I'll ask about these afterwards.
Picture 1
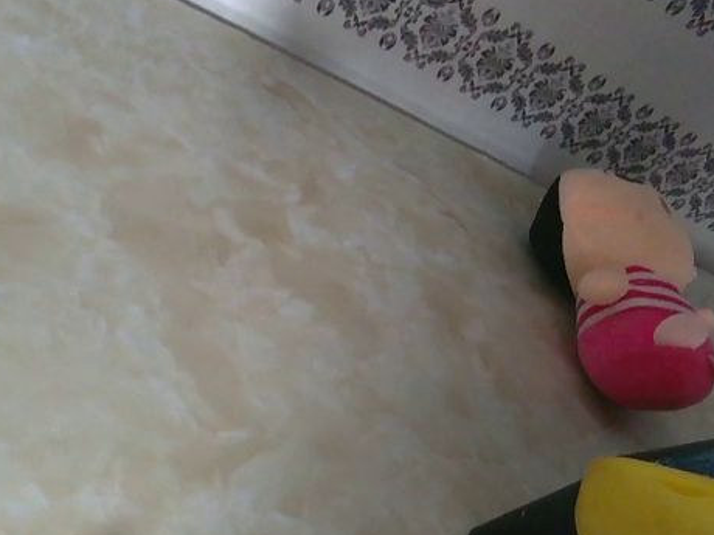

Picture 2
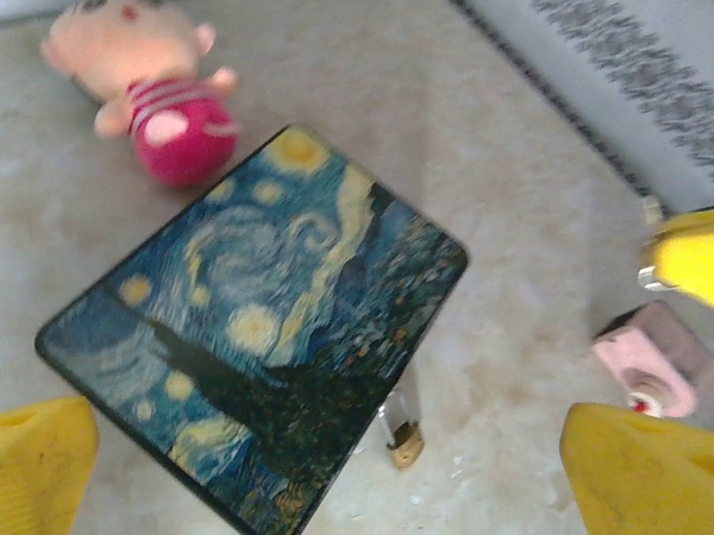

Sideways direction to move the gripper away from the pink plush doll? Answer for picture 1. left
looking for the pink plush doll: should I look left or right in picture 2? left
